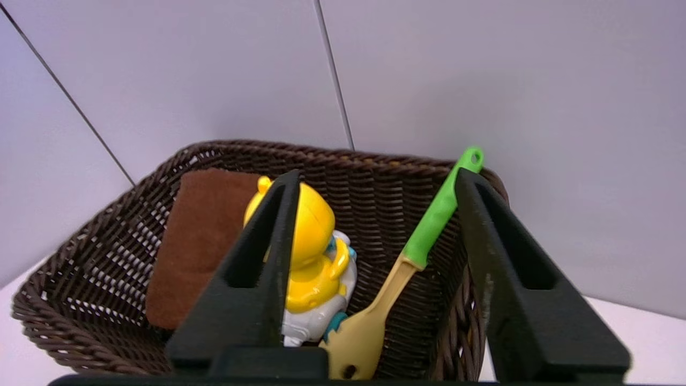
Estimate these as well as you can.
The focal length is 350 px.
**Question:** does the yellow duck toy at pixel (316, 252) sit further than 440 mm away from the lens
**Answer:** No.

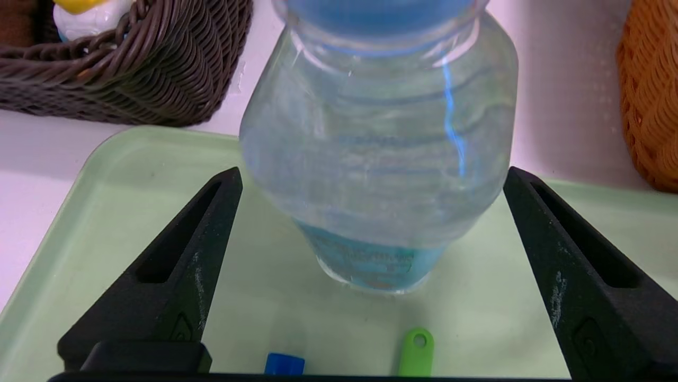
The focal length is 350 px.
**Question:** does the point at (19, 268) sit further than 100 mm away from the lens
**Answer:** Yes.

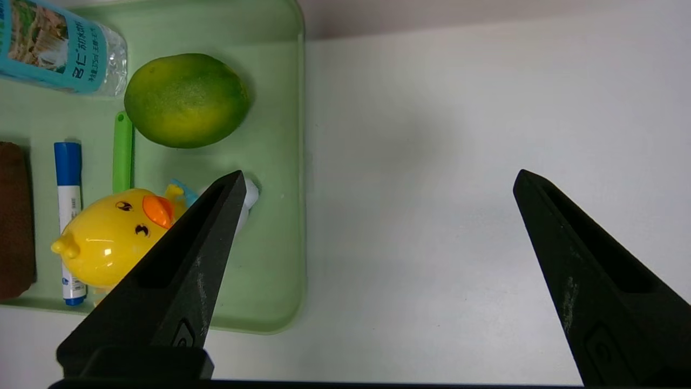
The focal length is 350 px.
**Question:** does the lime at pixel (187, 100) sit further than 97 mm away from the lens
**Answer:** Yes.

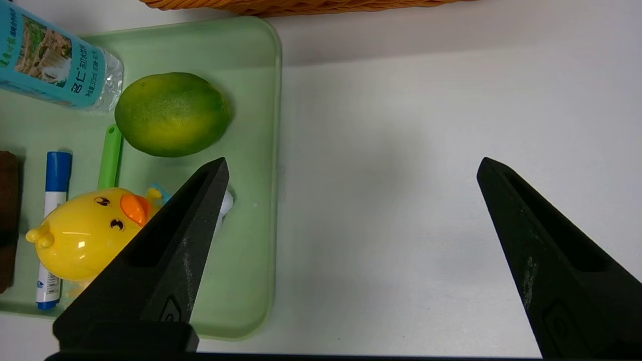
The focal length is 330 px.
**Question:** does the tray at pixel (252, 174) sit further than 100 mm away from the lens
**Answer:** Yes.

